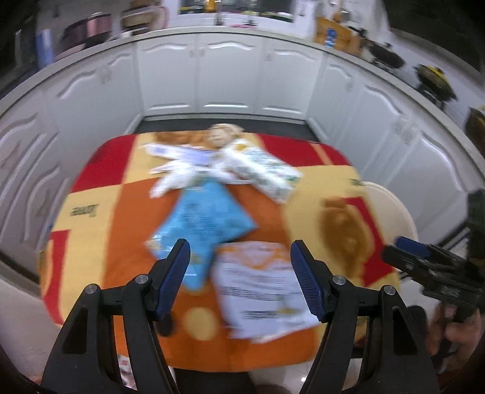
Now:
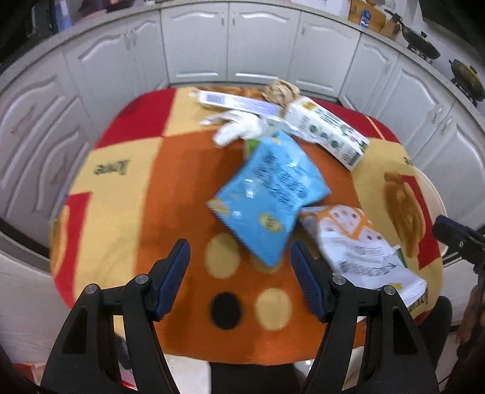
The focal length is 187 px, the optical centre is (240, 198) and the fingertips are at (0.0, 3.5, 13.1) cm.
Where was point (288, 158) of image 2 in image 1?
[209, 204]
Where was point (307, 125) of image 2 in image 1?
[236, 168]
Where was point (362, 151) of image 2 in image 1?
[291, 184]
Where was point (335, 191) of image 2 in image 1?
[262, 225]
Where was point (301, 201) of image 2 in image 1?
[218, 239]
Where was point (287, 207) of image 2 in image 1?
[206, 244]
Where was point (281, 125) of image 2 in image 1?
[208, 174]
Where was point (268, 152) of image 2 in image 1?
[191, 200]
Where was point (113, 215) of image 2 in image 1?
[85, 249]
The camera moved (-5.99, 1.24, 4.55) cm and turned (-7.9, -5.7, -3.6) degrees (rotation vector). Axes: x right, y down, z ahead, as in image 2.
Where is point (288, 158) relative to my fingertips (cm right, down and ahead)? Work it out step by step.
Same point in image 1: (209, 204)
Lens distortion: small
With the camera's turn undone = (209, 204) rotated by (7.9, 5.7, 3.6) degrees = (228, 177)
Shift in x = 228 - 288 = -60 px
Pixels from centre = 228 - 240 = -12 px
Depth = (focal length · move right - pixels from centre · move ahead) / shift = (187 · (-5.99) - (-12) · 4.55) / (-60) = (-1120.13 - (-54.6)) / (-60) = -1065.53 / (-60) = 17.8 cm
Right of the camera ≈ 4.7 cm
Down from the camera ≈ -3.9 cm
Offset = (right, down, depth) - fingertips = (4.7, -3.9, 17.8) - (0.0, 3.5, 13.1) = (4.7, -7.4, 4.7) cm
Between the fingers? no
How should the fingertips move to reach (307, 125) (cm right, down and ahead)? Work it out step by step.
Same point in image 1: (236, 168)
Lens distortion: too large to triangulate
Depth by eye ≈ 22.4 cm
Right of the camera ≈ 8.9 cm
Down from the camera ≈ -9.6 cm
Offset = (right, down, depth) - fingertips = (8.9, -9.6, 22.4) - (0.0, 3.5, 13.1) = (8.9, -13.1, 9.3) cm
Between the fingers? no
